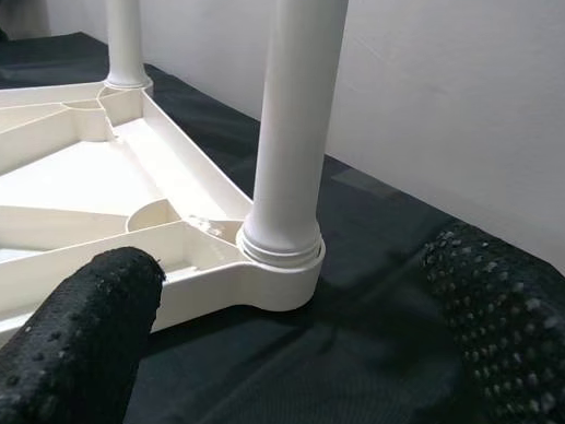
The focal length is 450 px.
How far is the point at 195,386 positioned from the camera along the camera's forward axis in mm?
279

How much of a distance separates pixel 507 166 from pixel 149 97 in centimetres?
43.3

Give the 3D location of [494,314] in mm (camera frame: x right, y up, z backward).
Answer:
(36, -18, -77)

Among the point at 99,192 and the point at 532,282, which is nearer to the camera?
the point at 532,282

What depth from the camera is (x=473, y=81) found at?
47.0 centimetres

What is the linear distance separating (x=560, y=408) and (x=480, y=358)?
0.65 inches

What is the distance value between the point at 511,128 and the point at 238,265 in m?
0.320

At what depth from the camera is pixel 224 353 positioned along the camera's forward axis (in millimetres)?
304

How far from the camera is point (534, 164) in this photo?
454 millimetres

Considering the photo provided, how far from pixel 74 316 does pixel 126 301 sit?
0.042ft

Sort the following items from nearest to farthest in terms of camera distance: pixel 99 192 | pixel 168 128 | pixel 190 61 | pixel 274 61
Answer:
1. pixel 274 61
2. pixel 99 192
3. pixel 168 128
4. pixel 190 61

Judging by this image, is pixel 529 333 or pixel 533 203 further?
pixel 533 203

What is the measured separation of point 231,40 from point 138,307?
66.8cm

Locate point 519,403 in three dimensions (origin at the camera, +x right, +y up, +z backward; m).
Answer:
(0.037, -0.030, -0.069)

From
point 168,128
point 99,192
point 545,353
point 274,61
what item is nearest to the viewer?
point 545,353

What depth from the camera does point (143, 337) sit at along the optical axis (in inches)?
3.34

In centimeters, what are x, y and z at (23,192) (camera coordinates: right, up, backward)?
(-24.2, 1.8, -40.4)

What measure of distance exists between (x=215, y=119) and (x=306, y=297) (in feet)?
1.259

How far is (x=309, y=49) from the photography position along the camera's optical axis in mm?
264

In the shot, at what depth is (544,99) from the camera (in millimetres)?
432

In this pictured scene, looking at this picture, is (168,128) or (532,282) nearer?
(532,282)

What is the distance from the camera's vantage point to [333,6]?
25.5 centimetres

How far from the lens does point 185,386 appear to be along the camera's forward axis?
278 mm
